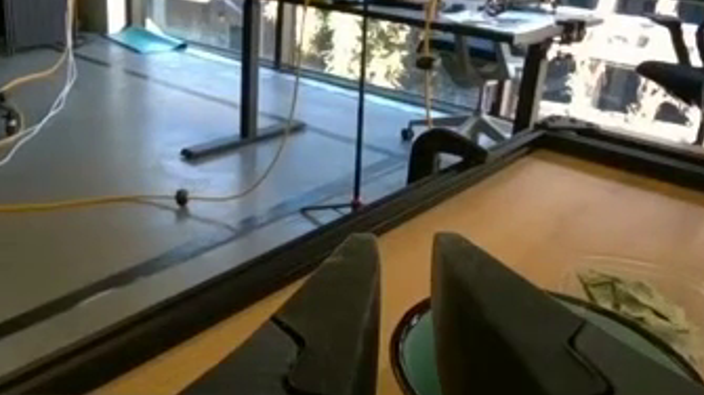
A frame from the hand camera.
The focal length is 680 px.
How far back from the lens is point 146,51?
401.6 centimetres
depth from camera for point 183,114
306.4 centimetres
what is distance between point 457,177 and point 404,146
225.2 centimetres
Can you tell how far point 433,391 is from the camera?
24.5 centimetres
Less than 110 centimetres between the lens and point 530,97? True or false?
false
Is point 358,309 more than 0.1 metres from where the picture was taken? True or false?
false
